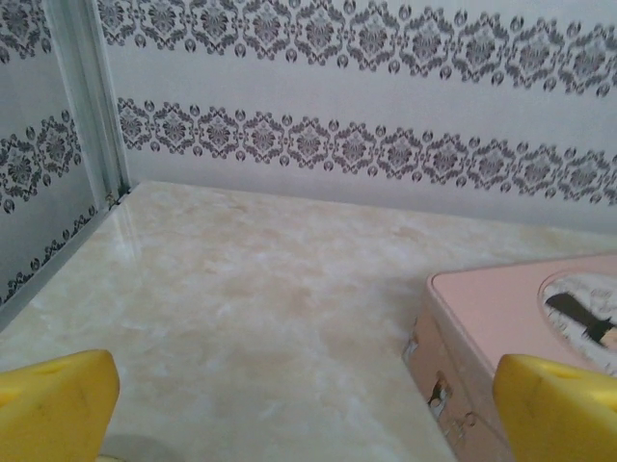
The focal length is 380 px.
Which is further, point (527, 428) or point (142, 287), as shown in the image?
point (142, 287)

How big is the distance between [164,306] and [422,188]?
0.362m

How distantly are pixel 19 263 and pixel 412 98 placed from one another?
19.00 inches

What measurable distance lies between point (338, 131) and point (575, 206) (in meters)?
0.338

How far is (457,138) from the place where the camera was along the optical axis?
477 millimetres

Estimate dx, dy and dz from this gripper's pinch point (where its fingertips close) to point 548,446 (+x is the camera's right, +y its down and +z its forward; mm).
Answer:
(49, 8, -18)

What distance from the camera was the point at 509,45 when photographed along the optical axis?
1.358 feet

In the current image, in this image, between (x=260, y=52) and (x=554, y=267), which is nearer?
(x=554, y=267)

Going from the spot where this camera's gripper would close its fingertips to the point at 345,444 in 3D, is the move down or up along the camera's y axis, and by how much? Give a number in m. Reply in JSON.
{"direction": "down", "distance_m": 0.110}

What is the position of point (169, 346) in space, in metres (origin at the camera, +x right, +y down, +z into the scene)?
(-0.110, 0.093, 0.311)

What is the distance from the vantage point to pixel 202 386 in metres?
0.285

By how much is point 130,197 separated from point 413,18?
0.400 meters

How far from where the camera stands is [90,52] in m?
0.447

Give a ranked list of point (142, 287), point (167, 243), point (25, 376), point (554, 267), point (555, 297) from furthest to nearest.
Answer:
point (167, 243) → point (142, 287) → point (554, 267) → point (555, 297) → point (25, 376)

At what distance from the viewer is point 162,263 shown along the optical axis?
0.394m

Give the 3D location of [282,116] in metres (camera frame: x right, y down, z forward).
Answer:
(-0.024, -0.150, 0.483)

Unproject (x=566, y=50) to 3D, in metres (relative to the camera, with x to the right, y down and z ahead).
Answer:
(0.290, -0.202, 0.412)

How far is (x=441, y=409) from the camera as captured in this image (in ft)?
0.879

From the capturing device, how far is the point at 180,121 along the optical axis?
1.637 feet

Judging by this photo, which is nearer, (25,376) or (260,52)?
(25,376)

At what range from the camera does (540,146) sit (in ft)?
1.550

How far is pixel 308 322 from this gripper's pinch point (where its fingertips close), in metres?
0.254

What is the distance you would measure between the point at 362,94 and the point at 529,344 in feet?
1.099

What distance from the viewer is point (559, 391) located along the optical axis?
7.2 centimetres

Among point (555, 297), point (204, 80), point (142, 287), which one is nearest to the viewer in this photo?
point (555, 297)

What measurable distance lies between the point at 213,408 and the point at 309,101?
0.359 m

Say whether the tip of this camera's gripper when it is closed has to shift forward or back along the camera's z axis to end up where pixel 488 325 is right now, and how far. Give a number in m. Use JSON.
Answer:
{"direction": "forward", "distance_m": 0.148}
